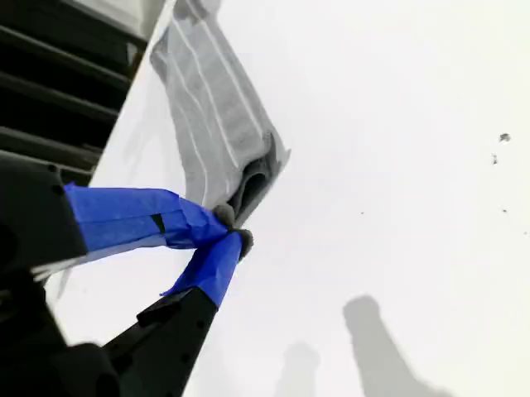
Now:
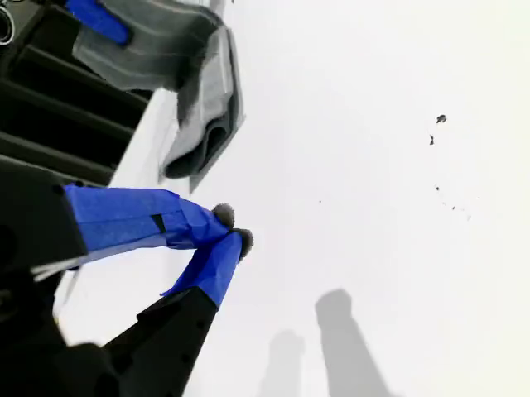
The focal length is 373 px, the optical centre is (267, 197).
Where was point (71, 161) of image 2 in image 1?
[60, 145]
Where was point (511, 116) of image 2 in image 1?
out of view
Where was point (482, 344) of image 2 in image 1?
out of view
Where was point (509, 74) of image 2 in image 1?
out of view
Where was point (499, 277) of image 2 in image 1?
out of view
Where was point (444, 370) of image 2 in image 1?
out of view
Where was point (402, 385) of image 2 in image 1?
out of view
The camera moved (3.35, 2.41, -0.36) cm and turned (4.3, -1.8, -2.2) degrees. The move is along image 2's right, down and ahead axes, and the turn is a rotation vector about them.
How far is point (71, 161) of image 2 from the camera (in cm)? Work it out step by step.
Same point in image 1: (60, 145)
Lens distortion: small
With the camera's turn undone = (60, 145) rotated by (-4.3, 1.8, 2.2) degrees = (78, 166)
Parallax in x = 78 - 71 = 7 px, too small to triangulate
Depth by eye ≈ 167.3 cm
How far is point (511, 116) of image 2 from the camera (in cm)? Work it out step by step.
Same point in image 1: out of view, so can't triangulate
Depth by eye ≈ 12.3 cm
